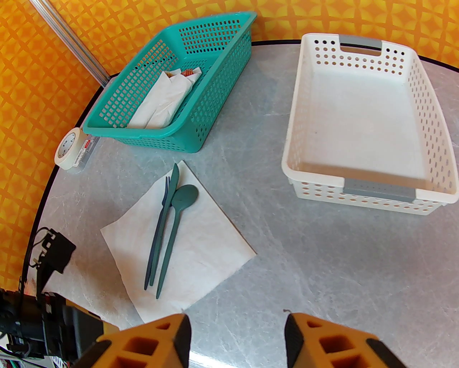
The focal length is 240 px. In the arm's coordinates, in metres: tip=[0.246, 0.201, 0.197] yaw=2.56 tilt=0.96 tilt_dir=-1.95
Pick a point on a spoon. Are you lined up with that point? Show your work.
Spoon: pixel (184, 196)
Spot straight below the gripper: (282, 309)
Gap right in the picture: about -0.131 m
Gap up in the picture: about 0.163 m
Picture right, in the arm's axes = (cos(yaw), sin(yaw)) = (cos(2.56), sin(2.56)) = (-0.836, 0.549)
Picture up, in the arm's axes = (-sin(yaw), cos(yaw)) = (-0.549, -0.836)
Move = gap right * picture right + gap up * picture up = -0.131 * (-0.836, 0.549) + 0.163 * (-0.549, -0.836) = (0.020, -0.208) m
New position = tip + move = (0.246, 0.201) + (0.020, -0.208) = (0.266, -0.007) m
Distance to move = sqrt(0.020^2 + (-0.208)^2) = 0.209 m
Lined up (within 0.02 m)? 0.209 >= 0.02, so no
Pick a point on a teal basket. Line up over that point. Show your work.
Teal basket: pixel (125, 131)
Spot straight below the gripper: (282, 309)
Gap right in the picture: about -0.190 m
Gap up in the picture: about 0.231 m
Picture right, in the arm's axes = (cos(yaw), sin(yaw)) = (cos(2.56), sin(2.56)) = (-0.836, 0.549)
Picture up, in the arm's axes = (-sin(yaw), cos(yaw)) = (-0.549, -0.836)
Move = gap right * picture right + gap up * picture up = -0.190 * (-0.836, 0.549) + 0.231 * (-0.549, -0.836) = (0.032, -0.297) m
New position = tip + move = (0.246, 0.201) + (0.032, -0.297) = (0.278, -0.096) m
Distance to move = sqrt(0.032^2 + (-0.297)^2) = 0.299 m
Lined up already (within 0.02 m)? 0.299 >= 0.02, so no
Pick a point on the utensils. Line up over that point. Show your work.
Utensils: pixel (159, 230)
Spot straight below the gripper: (282, 309)
Gap right in the picture: about -0.171 m
Gap up in the picture: about 0.114 m
Picture right, in the arm's axes = (cos(yaw), sin(yaw)) = (cos(2.56), sin(2.56)) = (-0.836, 0.549)
Picture up, in the arm's axes = (-sin(yaw), cos(yaw)) = (-0.549, -0.836)
Move = gap right * picture right + gap up * picture up = -0.171 * (-0.836, 0.549) + 0.114 * (-0.549, -0.836) = (0.080, -0.189) m
New position = tip + move = (0.246, 0.201) + (0.080, -0.189) = (0.326, 0.012) m
Distance to move = sqrt(0.080^2 + (-0.189)^2) = 0.205 m
Lined up already (within 0.02 m)? 0.205 >= 0.02, so no
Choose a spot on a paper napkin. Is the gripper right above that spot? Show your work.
Paper napkin: pixel (211, 244)
Spot straight below the gripper: (282, 309)
Gap right in the picture: about -0.089 m
Gap up in the picture: about 0.088 m
Picture right, in the arm's axes = (cos(yaw), sin(yaw)) = (cos(2.56), sin(2.56)) = (-0.836, 0.549)
Picture up, in the arm's axes = (-sin(yaw), cos(yaw)) = (-0.549, -0.836)
Move = gap right * picture right + gap up * picture up = -0.089 * (-0.836, 0.549) + 0.088 * (-0.549, -0.836) = (0.026, -0.122) m
New position = tip + move = (0.246, 0.201) + (0.026, -0.122) = (0.272, 0.079) m
Distance to move = sqrt(0.026^2 + (-0.122)^2) = 0.125 m
Lined up (within 0.02 m)? 0.125 >= 0.02, so no
